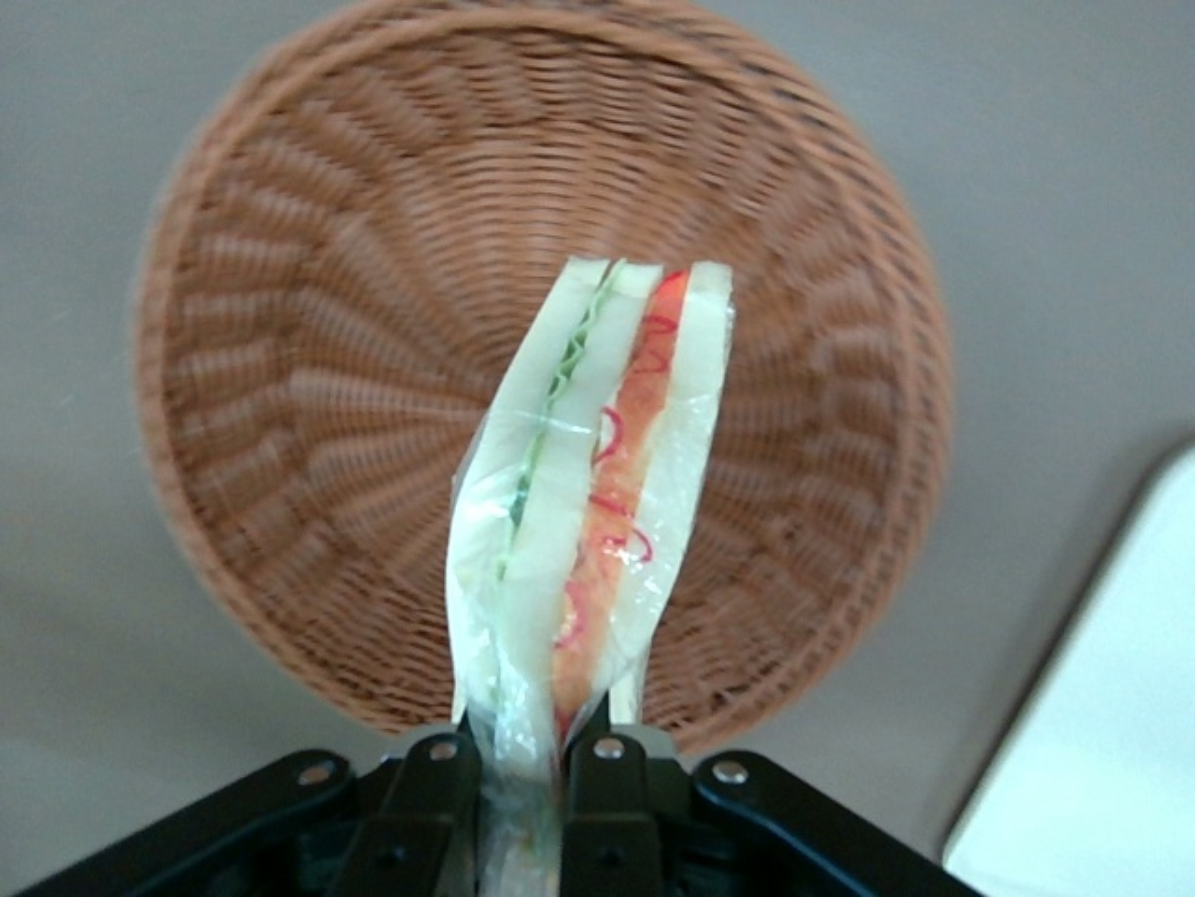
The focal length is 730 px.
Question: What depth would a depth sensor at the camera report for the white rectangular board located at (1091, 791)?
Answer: 348 millimeters

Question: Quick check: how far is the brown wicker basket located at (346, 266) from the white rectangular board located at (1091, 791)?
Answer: 417 millimeters

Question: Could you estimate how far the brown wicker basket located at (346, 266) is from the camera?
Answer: 287 millimeters

